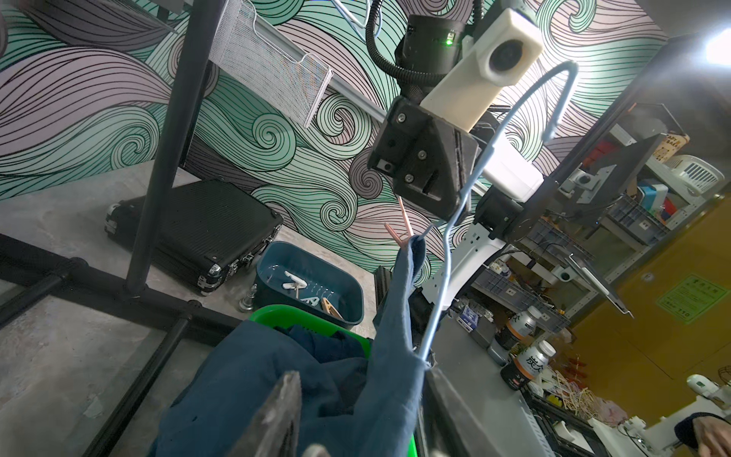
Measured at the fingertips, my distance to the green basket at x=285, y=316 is 34.6 cm.
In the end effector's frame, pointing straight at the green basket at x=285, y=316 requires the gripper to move down.
